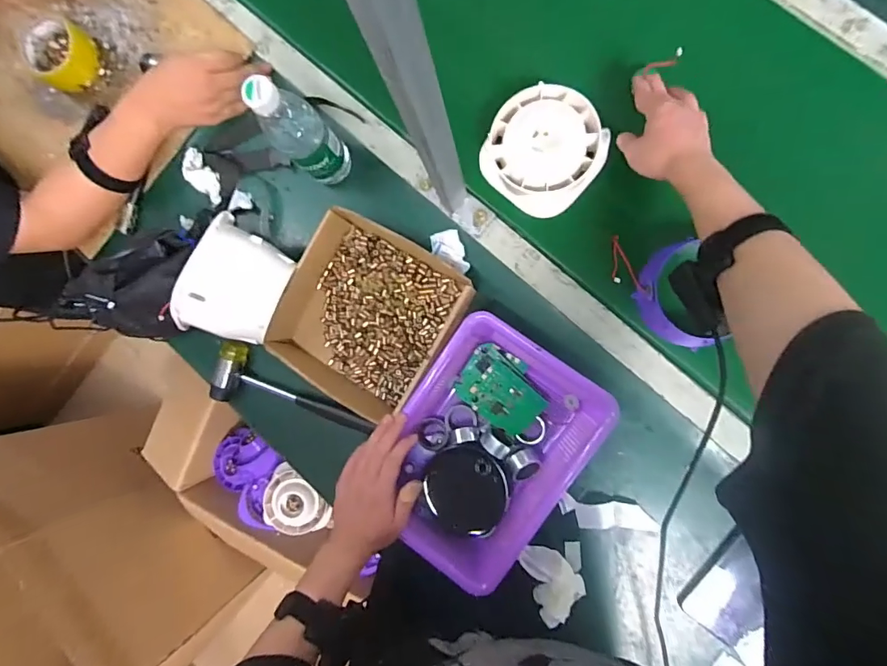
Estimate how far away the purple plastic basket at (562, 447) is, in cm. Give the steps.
Opposite edges: (552, 355), (410, 547)
Real span ≈ 28.7 cm
Span in the image = √((552 − 410)² + (547 − 355)²) = 239 px
Focal length ≈ 460 px
Distance = focal length × real span / span in the image = 460 × 28.7 / 239 = 55.2 cm
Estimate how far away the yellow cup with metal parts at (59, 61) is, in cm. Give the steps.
Opposite edges: (24, 55), (101, 55)
Real span ≈ 11.2 cm
Span in the image = 101 − 24 = 77 px
Distance = focal length × real span / span in the image = 460 × 11.2 / 77 = 66.9 cm
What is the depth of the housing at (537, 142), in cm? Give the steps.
Opposite edges: (585, 96), (503, 196)
Real span ≈ 15.9 cm
Span in the image = √((585 − 503)² + (196 − 96)²) = 129 px
Distance = focal length × real span / span in the image = 460 × 15.9 / 129 = 56.7 cm
